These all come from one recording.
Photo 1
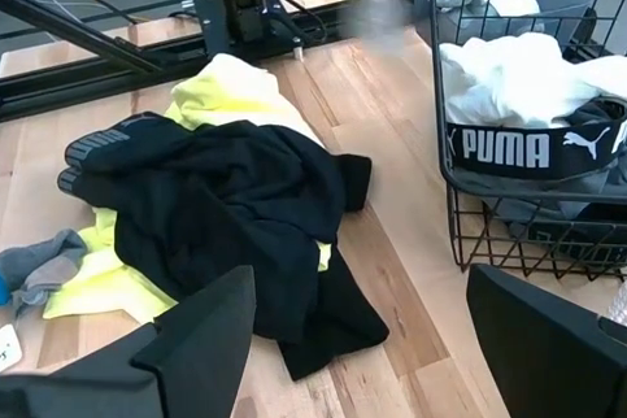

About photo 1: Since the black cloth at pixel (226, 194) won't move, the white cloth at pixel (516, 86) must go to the left in the image to meet it.
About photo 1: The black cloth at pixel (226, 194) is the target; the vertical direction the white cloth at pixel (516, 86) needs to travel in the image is down.
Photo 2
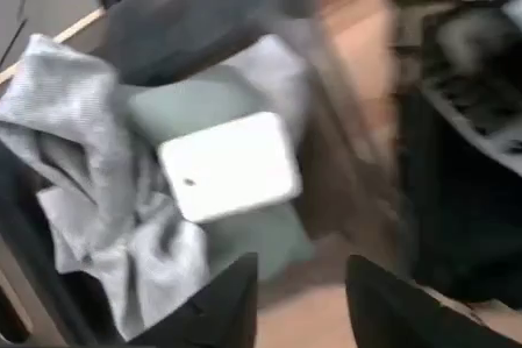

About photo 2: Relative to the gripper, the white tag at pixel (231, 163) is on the left.
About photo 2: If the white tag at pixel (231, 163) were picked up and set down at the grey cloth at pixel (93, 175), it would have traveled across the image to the left.
